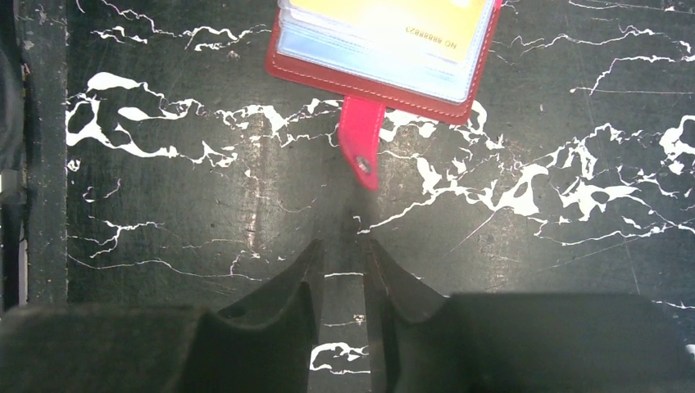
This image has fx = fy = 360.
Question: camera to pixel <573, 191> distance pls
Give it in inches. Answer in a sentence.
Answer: Pixel <573, 191> lies at roughly 7.4 in from the camera.

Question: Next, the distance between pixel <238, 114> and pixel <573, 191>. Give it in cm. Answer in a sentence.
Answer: Measured in 3D, the distance from pixel <238, 114> to pixel <573, 191> is 18.0 cm.

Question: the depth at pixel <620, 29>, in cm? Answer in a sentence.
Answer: Measured from the camera, pixel <620, 29> is 17.6 cm away.

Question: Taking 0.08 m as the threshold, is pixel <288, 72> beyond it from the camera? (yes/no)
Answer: yes

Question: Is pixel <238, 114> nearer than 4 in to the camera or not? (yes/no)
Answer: no

